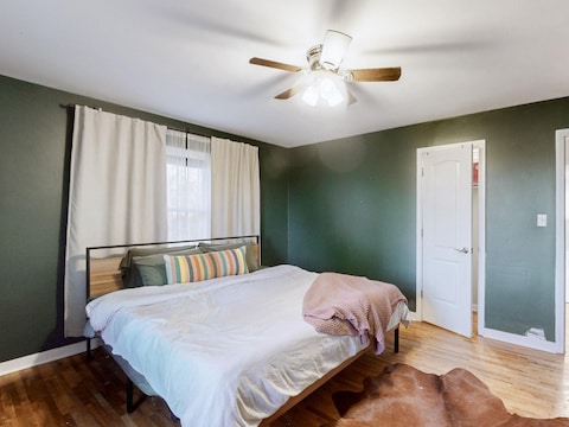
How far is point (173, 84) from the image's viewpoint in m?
2.72

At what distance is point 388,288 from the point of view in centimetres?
261

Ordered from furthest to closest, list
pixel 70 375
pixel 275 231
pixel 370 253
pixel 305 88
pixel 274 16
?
1. pixel 275 231
2. pixel 370 253
3. pixel 70 375
4. pixel 305 88
5. pixel 274 16

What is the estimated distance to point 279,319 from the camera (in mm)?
1988

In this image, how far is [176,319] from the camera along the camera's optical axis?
2034 millimetres

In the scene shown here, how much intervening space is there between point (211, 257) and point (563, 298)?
3453 mm

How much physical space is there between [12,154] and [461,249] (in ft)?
14.0

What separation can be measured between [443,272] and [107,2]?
3624 mm

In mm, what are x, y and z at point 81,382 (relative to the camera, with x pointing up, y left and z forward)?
(-1314, 1550, 2548)

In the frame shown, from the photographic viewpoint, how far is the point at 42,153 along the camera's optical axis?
2938 mm

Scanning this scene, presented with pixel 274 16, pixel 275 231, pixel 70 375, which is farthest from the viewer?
pixel 275 231

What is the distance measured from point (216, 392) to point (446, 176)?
3.07 metres

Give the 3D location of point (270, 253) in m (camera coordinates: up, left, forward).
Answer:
(-0.62, 0.18, 4.73)

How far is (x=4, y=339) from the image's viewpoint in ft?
9.10

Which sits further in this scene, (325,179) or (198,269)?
(325,179)

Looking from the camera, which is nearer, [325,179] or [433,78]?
[433,78]

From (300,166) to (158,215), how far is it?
2.28 m

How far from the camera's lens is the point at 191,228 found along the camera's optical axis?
3.80m

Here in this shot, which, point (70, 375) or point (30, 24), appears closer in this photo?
point (30, 24)

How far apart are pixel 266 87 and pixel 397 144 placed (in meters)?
1.92

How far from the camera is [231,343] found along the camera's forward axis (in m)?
1.66

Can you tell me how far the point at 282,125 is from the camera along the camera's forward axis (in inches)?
148

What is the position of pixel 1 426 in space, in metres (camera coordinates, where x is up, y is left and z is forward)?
(-1.31, 1.71, 2.08)
